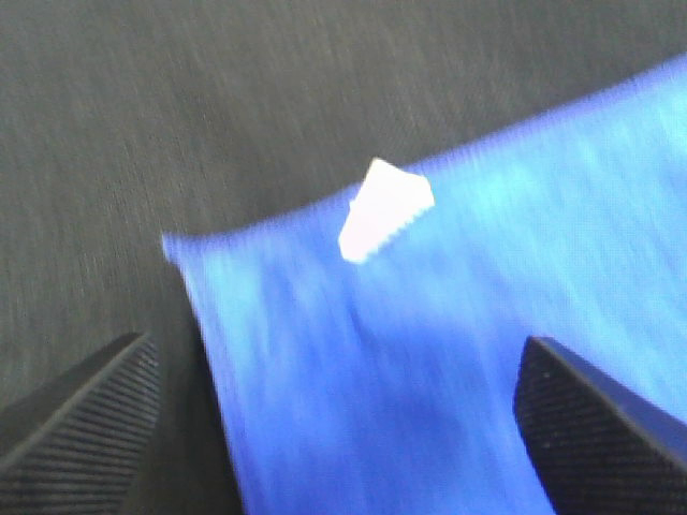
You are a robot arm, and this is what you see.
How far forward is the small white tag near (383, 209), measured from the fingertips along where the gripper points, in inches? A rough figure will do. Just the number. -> 3
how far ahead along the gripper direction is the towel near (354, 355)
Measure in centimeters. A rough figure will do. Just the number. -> 4
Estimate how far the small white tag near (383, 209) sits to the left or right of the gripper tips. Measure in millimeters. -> 16 right
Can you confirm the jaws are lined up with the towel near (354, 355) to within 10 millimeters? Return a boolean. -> false
